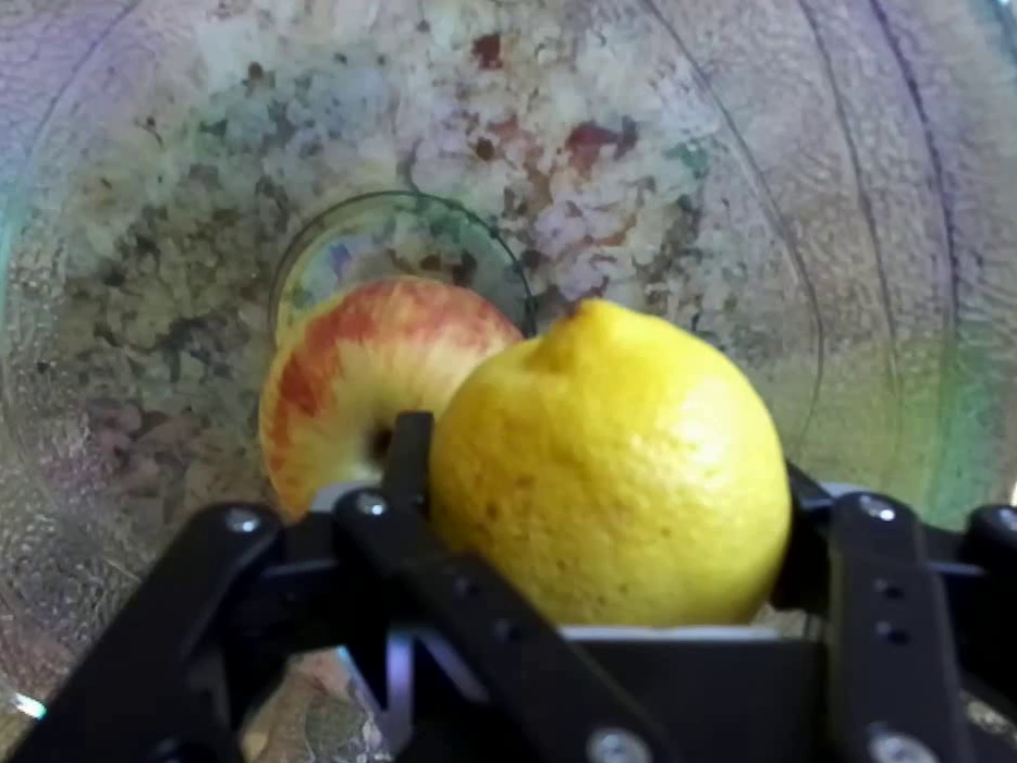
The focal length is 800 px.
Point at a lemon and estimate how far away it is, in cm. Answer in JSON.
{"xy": [613, 485], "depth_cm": 11.5}
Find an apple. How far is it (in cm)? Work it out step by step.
Pixel: (376, 360)
Endpoints: (266, 469), (454, 286)
Size in pixels = √((454 - 266)² + (469 - 286)²) = 262 px
Physical size ≈ 7.0 cm
Depth = focal length · physical size / size in pixels = 800 · 7.0 / 262 = 21.4 cm
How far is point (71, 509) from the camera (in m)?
0.281
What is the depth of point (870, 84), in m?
0.164
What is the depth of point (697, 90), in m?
0.198
